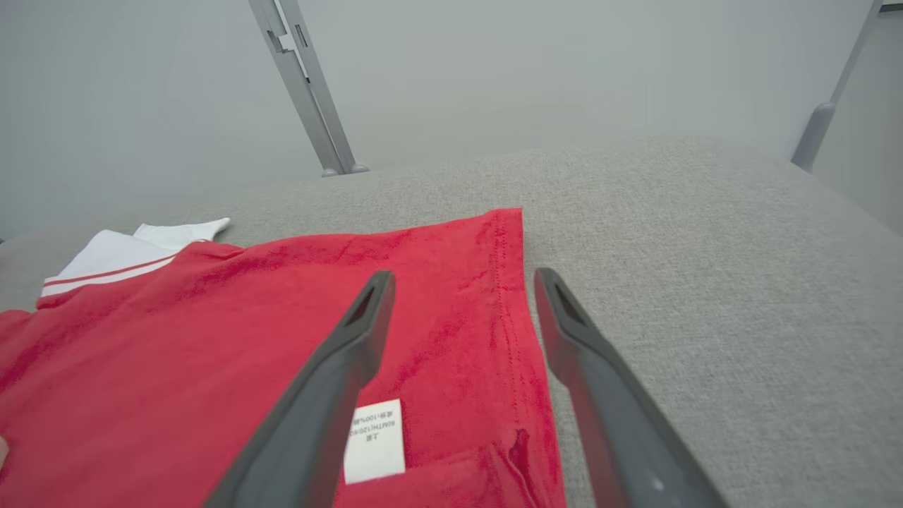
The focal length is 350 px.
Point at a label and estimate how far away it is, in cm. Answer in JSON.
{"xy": [374, 441], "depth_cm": 15.4}
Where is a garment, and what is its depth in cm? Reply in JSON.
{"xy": [246, 338], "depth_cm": 21.5}
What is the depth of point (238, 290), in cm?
24.7
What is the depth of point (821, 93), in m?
0.620
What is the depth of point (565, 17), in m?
0.561
